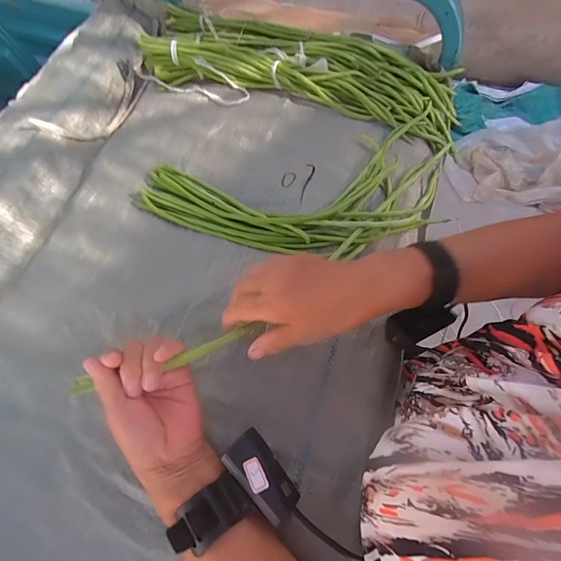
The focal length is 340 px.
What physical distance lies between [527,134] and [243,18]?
1665 millimetres

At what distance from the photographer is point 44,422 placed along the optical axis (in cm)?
34.5

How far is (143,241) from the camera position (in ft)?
1.424

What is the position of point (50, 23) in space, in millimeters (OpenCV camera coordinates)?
(-492, -551, 731)

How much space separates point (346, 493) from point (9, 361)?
37.6 cm

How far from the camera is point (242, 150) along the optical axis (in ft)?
1.608

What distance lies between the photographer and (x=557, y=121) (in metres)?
1.669

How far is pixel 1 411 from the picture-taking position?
34.7 centimetres

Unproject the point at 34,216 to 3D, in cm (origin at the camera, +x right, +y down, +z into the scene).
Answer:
(-33.9, -8.8, 47.1)

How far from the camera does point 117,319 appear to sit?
38.6 cm

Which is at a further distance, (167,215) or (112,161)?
(112,161)

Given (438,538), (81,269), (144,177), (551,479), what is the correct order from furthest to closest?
1. (144,177)
2. (81,269)
3. (438,538)
4. (551,479)

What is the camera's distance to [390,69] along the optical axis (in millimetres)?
525

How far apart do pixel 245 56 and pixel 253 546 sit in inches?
24.03

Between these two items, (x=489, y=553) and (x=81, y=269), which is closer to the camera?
(x=489, y=553)

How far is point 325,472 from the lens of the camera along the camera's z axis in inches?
12.43

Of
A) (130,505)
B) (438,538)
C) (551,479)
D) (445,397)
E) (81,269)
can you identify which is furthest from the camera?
(81,269)

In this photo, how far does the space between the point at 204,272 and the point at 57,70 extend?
42.7 centimetres

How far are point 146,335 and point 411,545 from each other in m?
0.301

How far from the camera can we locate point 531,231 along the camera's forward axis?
0.985 ft

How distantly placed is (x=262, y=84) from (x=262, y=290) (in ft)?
1.297

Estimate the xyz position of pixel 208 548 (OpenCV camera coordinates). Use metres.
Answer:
(-0.054, 0.201, 0.257)
